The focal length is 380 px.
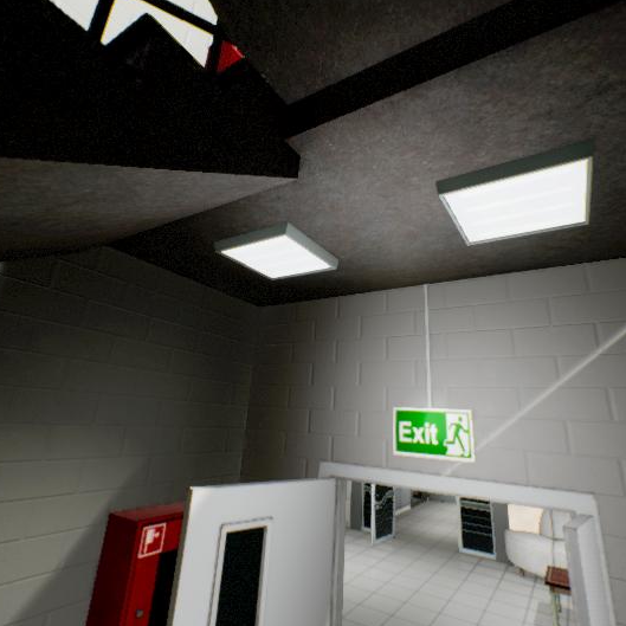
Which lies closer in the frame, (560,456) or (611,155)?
(611,155)

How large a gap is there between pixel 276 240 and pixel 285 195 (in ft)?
1.18

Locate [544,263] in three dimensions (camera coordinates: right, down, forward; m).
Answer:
(1.33, -0.29, 2.11)

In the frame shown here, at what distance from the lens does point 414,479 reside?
2.28 metres

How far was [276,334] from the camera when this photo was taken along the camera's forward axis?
10.5 ft

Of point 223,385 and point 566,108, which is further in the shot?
point 223,385

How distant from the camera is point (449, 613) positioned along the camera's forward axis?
5.50 meters

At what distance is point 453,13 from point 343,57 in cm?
33

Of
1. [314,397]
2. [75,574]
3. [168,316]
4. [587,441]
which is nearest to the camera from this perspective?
[587,441]

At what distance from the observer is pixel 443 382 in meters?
2.35

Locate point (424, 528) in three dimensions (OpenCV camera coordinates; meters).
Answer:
(2.82, 5.40, 9.87)

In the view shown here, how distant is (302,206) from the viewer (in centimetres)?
170

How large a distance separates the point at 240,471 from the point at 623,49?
315cm

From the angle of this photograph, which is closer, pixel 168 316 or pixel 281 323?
pixel 168 316

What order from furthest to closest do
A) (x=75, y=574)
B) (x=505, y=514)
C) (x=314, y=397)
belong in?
(x=505, y=514) > (x=314, y=397) > (x=75, y=574)

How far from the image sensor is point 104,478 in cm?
219

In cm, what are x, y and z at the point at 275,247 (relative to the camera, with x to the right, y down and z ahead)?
(-20, -36, 204)

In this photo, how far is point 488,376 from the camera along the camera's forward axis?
2212mm

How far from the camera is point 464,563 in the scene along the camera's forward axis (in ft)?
24.5

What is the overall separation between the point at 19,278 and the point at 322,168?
161cm

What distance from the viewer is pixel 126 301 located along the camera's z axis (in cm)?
236

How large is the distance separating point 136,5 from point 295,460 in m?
3.41

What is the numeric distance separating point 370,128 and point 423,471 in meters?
1.94
